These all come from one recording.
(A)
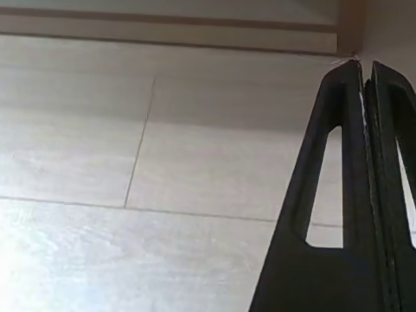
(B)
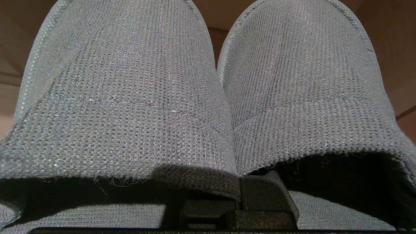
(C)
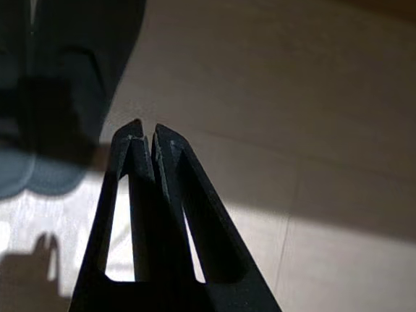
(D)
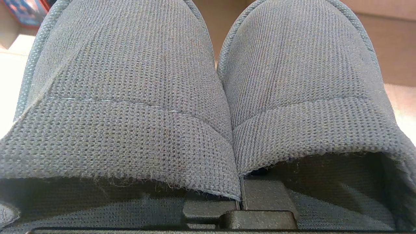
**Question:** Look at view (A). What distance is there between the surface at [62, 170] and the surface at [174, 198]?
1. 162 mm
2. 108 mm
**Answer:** 1

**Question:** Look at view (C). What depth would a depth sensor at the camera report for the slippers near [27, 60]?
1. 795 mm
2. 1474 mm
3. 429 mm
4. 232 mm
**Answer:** 3

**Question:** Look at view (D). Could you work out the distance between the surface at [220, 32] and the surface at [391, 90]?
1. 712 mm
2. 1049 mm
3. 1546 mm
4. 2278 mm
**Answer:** 1

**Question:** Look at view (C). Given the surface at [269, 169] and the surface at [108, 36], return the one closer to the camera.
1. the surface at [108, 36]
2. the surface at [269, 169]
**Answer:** 1

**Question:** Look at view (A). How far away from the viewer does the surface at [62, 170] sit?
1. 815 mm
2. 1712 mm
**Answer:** 1

